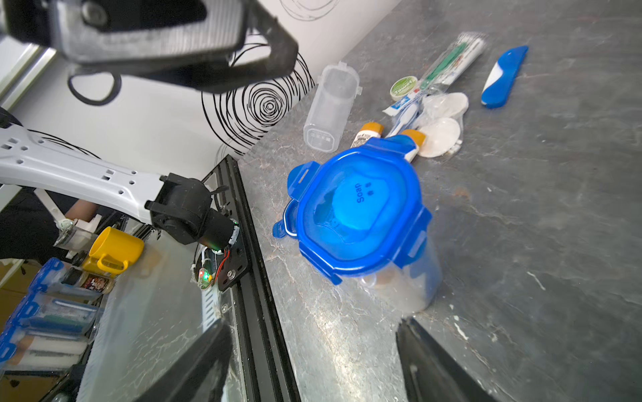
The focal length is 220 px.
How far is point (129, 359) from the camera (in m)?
0.439
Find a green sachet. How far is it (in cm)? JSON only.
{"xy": [447, 62], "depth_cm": 33.6}
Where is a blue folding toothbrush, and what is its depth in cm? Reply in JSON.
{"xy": [501, 77], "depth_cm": 29.5}
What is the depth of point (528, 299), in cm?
18.5
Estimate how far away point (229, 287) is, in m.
0.381
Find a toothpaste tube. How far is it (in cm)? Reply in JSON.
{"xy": [403, 101], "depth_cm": 35.0}
